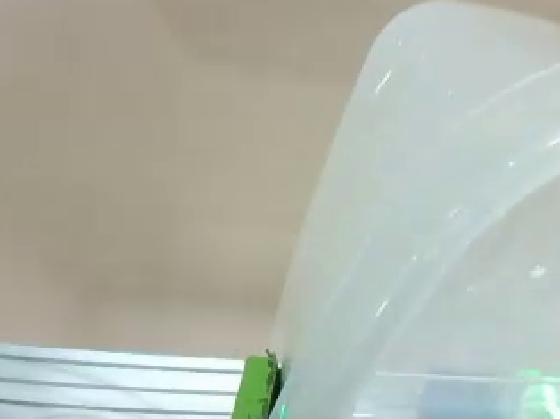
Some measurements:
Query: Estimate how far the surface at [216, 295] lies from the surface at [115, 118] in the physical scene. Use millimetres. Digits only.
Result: 126
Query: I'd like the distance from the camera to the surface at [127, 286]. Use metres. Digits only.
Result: 0.37
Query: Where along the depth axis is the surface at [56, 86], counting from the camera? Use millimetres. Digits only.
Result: 300
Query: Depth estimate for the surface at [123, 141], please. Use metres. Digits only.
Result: 0.32
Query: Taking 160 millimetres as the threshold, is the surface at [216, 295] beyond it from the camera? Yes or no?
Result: Yes
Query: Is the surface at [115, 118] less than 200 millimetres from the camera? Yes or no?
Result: No
